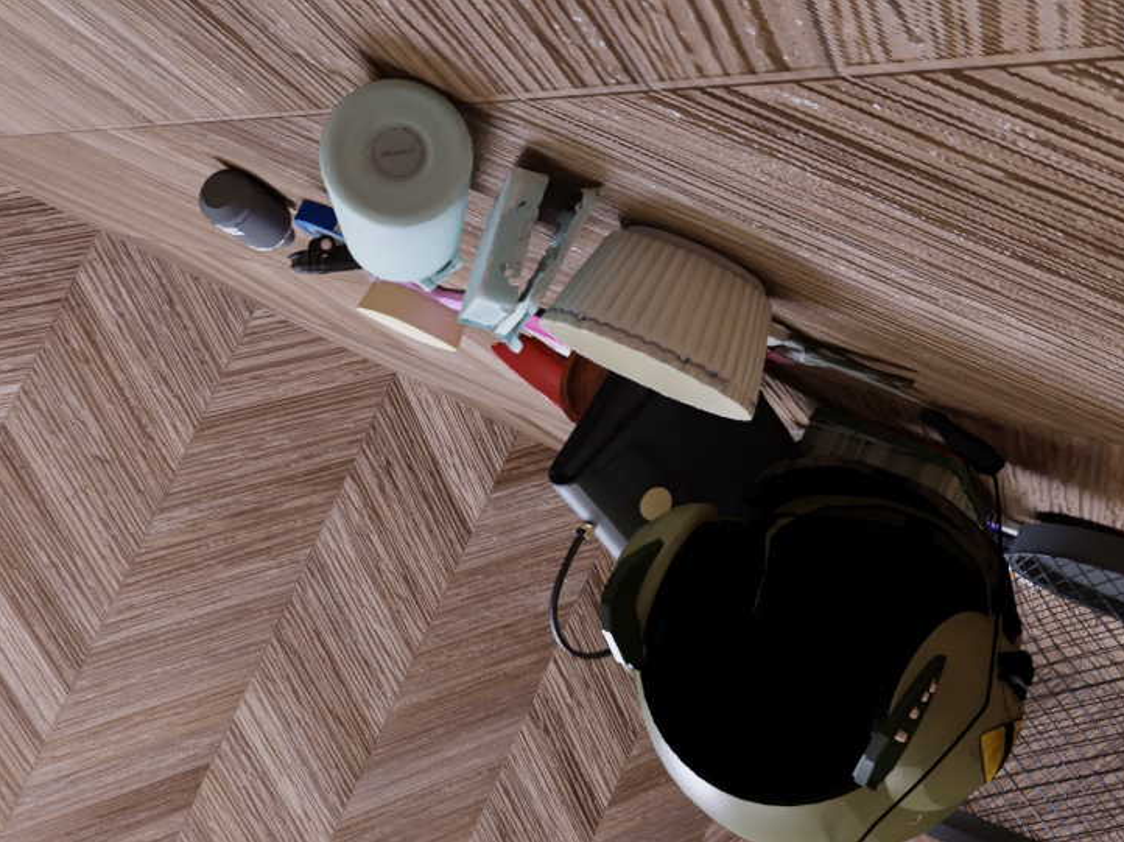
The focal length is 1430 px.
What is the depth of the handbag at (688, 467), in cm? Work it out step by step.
Edges: (554, 458), (796, 456)
Physical span across the view: about 15.5 cm
Span in pixels = sqrt((796 - 554)^2 + (458 - 456)^2) = 242 px
Distance = focal length * physical span / span in pixels = 1430 * 15.5 / 242 = 91.6 cm
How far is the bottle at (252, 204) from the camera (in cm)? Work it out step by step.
Edges: (203, 181), (294, 239)
Physical span across the view: about 8.6 cm
Span in pixels = sqrt((294 - 203)^2 + (239 - 181)^2) = 108 px
Distance = focal length * physical span / span in pixels = 1430 * 8.6 / 108 = 113.9 cm
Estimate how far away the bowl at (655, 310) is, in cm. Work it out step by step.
Edges: (544, 311), (754, 411)
Physical span across the view: about 11.5 cm
Span in pixels = sqrt((754 - 544)^2 + (411 - 311)^2) = 233 px
Distance = focal length * physical span / span in pixels = 1430 * 11.5 / 233 = 70.6 cm
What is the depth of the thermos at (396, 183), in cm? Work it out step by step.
Edges: (398, 78), (399, 284)
Physical span across the view: about 10.1 cm
Span in pixels = sqrt((399 - 398)^2 + (284 - 78)^2) = 206 px
Distance = focal length * physical span / span in pixels = 1430 * 10.1 / 206 = 70.1 cm
